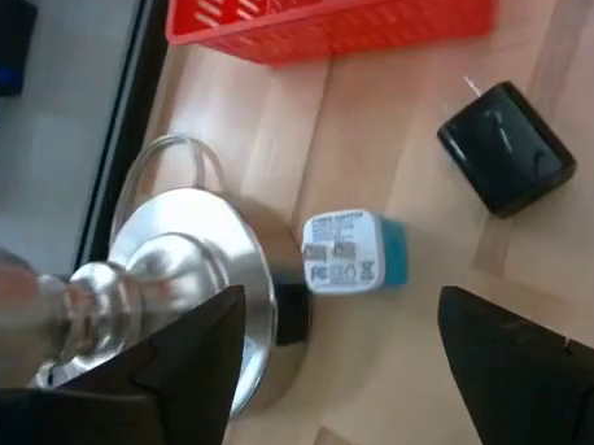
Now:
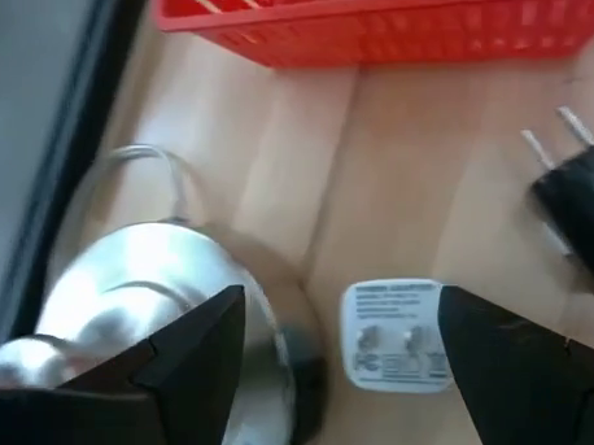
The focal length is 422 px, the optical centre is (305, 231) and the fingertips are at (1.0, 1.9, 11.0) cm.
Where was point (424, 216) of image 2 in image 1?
[378, 169]
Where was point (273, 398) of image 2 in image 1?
[264, 324]
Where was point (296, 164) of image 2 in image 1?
[286, 138]
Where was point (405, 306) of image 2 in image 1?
[345, 230]
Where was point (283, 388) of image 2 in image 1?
[270, 316]
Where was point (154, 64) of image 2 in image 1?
[180, 70]
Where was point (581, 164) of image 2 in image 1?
[466, 115]
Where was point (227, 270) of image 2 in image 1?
[233, 222]
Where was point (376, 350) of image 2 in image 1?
[326, 264]
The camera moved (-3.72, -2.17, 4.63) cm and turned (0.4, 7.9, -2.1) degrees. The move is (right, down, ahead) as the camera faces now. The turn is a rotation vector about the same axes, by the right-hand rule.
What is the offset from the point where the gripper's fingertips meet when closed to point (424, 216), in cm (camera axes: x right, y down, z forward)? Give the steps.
Match in image 1: (378, 169)
Lens distortion: small
With the camera's turn undone = (378, 169) rotated by (-0.4, -7.9, 2.1) degrees = (321, 174)
Parallax in x = 321 - 424 = -103 px
Pixels from centre = 321 - 305 = 16 px
Depth = (focal length * move right - pixels from centre * move ahead) / parallax = (422 * (-3.72) - 16 * 4.63) / (-103) = (-1569.84 - 74.08) / (-103) = -1643.92 / (-103) = 16.0 cm
Right of the camera = (x - centre x) * depth / focal length = (424 - 305) * 16.0 / 422 = 4.5 cm
Down from the camera = (y - centre y) * depth / focal length = (216 - 231) * 16.0 / 422 = -0.6 cm
Offset = (right, down, depth) - fingertips = (4.5, -0.6, 16.0) - (1.0, 1.9, 11.0) = (3.5, -2.5, 5.0) cm
Would the fingertips close on that exact spot? no
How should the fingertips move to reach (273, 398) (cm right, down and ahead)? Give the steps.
Match in image 1: (264, 324)
Lens distortion: small
With the camera's turn undone = (264, 324) rotated by (-0.4, -7.9, 2.1) degrees = (200, 327)
Parallax in x = 200 - 273 = -73 px
Pixels from centre = 200 - 305 = -105 px
Depth = (focal length * move right - pixels from centre * move ahead) / parallax = (422 * (-3.72) - (-105) * 4.63) / (-73) = (-1569.84 - (-486.15)) / (-73) = -1083.69 / (-73) = 14.8 cm
Right of the camera = (x - centre x) * depth / focal length = (273 - 305) * 14.8 / 422 = -1.1 cm
Down from the camera = (y - centre y) * depth / focal length = (398 - 231) * 14.8 / 422 = 5.9 cm
Offset = (right, down, depth) - fingertips = (-1.1, 5.9, 14.8) - (1.0, 1.9, 11.0) = (-2.1, 4.0, 3.8) cm
Would the fingertips close on that exact spot? no
